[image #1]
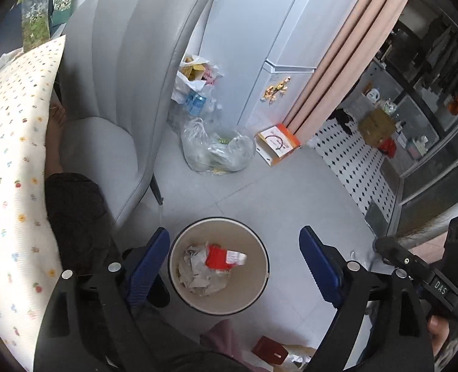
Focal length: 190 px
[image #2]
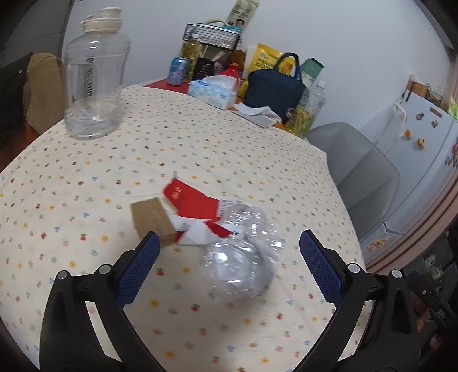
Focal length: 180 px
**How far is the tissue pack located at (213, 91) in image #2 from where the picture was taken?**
Roughly 471 millimeters.

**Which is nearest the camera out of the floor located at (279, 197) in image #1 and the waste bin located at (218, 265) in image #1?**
The waste bin is nearer the lens.

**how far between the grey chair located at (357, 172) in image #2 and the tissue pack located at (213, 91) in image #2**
roughly 613 millimeters

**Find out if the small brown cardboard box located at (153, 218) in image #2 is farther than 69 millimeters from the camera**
Yes.

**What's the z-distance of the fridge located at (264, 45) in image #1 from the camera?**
Roughly 611 millimeters.

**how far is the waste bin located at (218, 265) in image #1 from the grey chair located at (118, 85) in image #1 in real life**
Straight line: 617 millimeters.

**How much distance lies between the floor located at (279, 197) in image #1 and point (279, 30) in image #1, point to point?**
Approximately 866 millimeters.

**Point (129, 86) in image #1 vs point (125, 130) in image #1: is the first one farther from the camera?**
No.

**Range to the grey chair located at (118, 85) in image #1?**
About 380 millimeters.

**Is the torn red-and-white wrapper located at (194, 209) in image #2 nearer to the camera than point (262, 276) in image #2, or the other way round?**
That would be point (262, 276) in image #2.

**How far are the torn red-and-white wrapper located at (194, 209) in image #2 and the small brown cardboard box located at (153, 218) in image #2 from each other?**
It comes to 65 millimeters.

